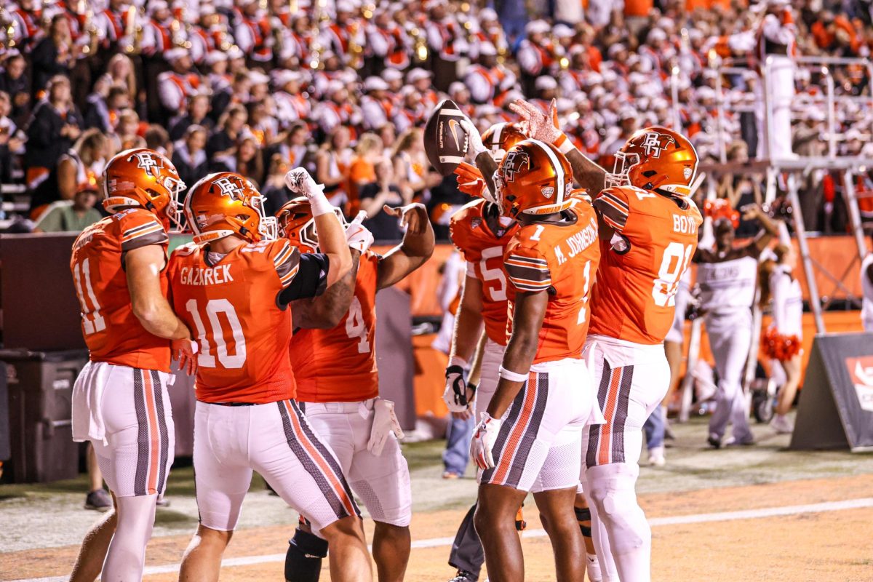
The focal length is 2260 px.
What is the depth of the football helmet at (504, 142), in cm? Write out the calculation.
Endpoints: (488, 149), (518, 123)
Physical size ≈ 21.5 cm
Apparent size = sqrt((518 - 488)^2 + (149 - 123)^2) = 40 px
Depth = focal length * physical size / apparent size = 2260 * 21.5 / 40 = 1214.8 cm
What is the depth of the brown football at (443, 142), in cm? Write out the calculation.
Endpoints: (440, 101), (451, 174)
Physical size ≈ 38.7 cm
Apparent size = sqrt((451 - 440)^2 + (174 - 101)^2) = 74 px
Depth = focal length * physical size / apparent size = 2260 * 38.7 / 74 = 1181.9 cm
